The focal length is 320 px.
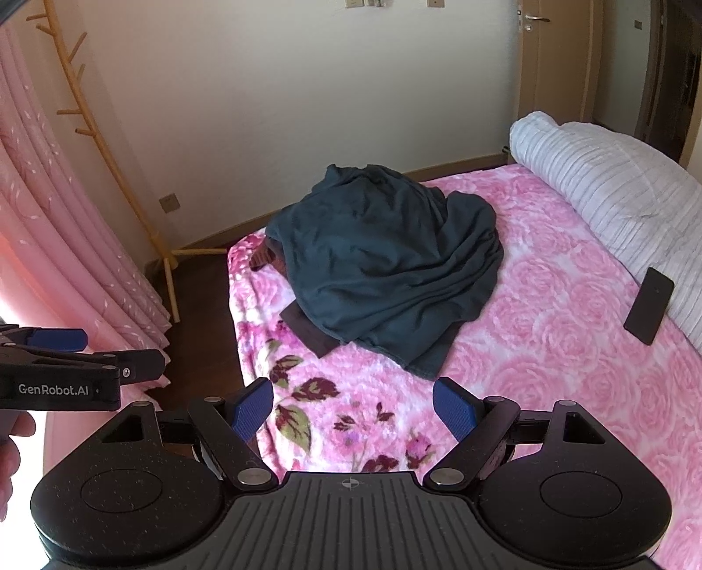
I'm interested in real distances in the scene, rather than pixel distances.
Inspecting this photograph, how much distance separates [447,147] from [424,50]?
594mm

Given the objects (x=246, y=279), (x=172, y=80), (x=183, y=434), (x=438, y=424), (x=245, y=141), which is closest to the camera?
(x=183, y=434)

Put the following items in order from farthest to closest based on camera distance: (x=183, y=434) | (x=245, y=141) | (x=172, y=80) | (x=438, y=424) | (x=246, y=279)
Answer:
(x=245, y=141) > (x=172, y=80) > (x=246, y=279) > (x=438, y=424) > (x=183, y=434)

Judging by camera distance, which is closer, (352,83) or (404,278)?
(404,278)

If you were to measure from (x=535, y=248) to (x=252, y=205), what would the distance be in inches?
53.17

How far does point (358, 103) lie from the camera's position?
130.6 cm

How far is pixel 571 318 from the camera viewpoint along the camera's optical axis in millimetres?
450

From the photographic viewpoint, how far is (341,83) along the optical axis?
1202 millimetres

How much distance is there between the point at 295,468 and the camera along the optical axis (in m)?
0.40

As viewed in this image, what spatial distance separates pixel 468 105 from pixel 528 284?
1.46 metres

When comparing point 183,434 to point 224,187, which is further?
point 224,187

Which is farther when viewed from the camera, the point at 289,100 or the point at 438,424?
the point at 289,100

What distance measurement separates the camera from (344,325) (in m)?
0.48

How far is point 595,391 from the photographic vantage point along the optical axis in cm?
37.1

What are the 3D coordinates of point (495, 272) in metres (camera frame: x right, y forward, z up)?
(0.264, 0.522, 0.061)

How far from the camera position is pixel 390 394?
0.43 meters

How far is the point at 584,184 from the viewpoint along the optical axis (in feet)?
1.66

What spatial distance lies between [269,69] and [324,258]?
3.508 feet

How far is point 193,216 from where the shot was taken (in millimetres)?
1457

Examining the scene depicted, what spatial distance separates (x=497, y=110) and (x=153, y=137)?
1.79 metres

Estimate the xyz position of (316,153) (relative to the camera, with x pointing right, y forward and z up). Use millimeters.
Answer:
(-118, 1445, 732)

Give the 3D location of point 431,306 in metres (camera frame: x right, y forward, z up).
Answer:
(0.136, 0.485, 0.002)

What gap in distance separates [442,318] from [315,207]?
29.7 centimetres
